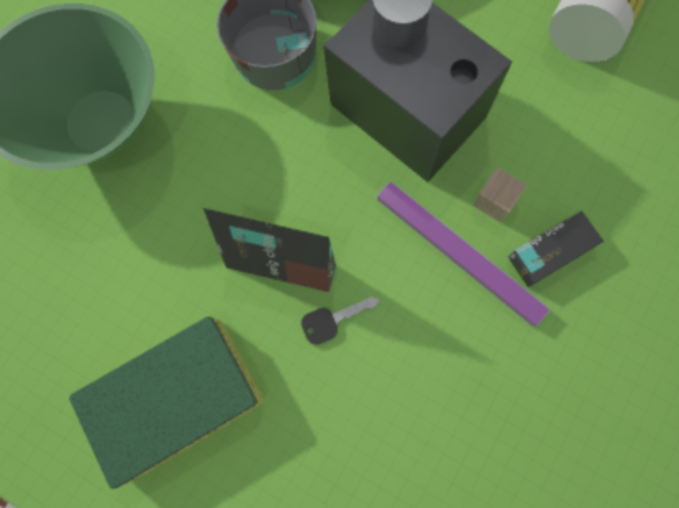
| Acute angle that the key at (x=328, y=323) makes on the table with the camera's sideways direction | 23 degrees |
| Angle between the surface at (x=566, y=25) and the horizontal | 90 degrees |
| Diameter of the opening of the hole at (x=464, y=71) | 16 mm |
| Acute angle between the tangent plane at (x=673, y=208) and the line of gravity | 90 degrees |
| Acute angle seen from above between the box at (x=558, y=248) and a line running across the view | 30 degrees |
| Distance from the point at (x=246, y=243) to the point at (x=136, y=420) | 115 mm |
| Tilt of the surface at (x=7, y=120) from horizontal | 59 degrees |
